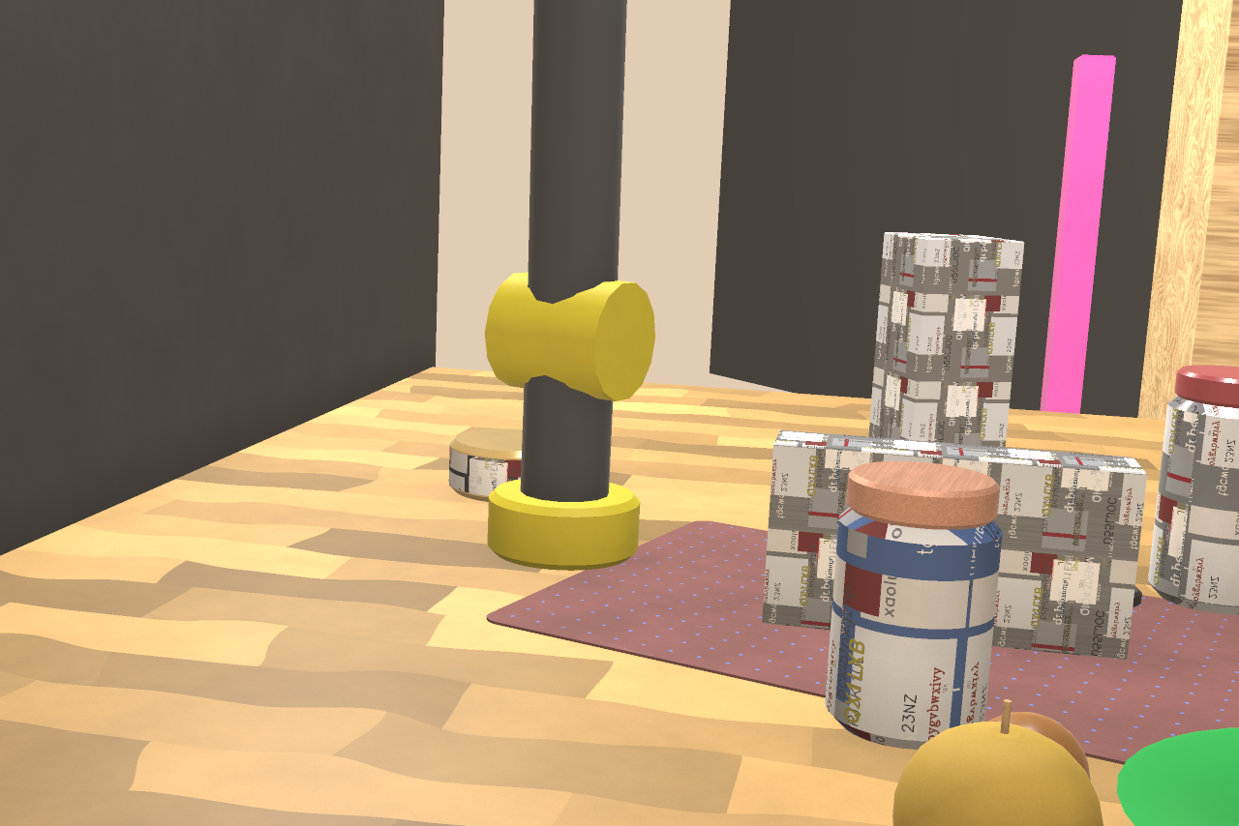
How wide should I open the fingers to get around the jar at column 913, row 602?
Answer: about 6.2 centimeters
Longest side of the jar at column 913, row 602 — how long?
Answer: about 11.4 centimeters
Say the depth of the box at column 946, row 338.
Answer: about 95.7 centimeters
